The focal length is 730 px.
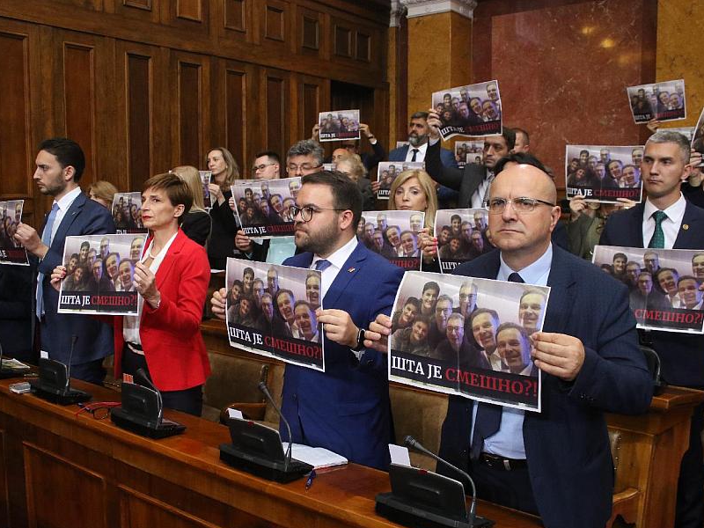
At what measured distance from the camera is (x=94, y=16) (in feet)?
19.4

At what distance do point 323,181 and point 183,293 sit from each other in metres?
0.75

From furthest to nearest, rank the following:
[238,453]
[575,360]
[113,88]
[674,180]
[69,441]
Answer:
[113,88] > [674,180] > [69,441] > [238,453] > [575,360]

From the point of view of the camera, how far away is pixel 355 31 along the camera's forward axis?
867 centimetres

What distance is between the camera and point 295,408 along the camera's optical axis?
2.40 m

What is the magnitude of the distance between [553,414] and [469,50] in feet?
25.9

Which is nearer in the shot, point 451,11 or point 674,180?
point 674,180

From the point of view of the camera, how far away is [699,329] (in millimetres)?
2693

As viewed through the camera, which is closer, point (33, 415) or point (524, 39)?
point (33, 415)

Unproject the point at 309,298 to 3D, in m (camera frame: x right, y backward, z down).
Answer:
(-0.12, -2.10, 0.10)

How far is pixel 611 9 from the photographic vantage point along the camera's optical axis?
803 cm

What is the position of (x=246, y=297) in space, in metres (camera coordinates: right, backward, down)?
(-0.33, -2.30, 0.10)

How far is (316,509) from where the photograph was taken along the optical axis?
6.00 ft

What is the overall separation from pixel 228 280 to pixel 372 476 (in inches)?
30.7

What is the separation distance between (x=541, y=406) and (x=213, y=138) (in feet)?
19.2

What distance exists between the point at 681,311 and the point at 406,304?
1.38 m

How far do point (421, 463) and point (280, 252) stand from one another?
1.83 meters

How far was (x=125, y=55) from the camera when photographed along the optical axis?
6193 mm

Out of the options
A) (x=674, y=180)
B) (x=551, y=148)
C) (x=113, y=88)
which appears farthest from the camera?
(x=551, y=148)

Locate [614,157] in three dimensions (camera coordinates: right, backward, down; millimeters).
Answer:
(1460, -4080, -589)

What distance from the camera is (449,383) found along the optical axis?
70.6 inches

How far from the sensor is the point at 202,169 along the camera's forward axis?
22.8 feet

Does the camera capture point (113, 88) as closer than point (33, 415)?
No
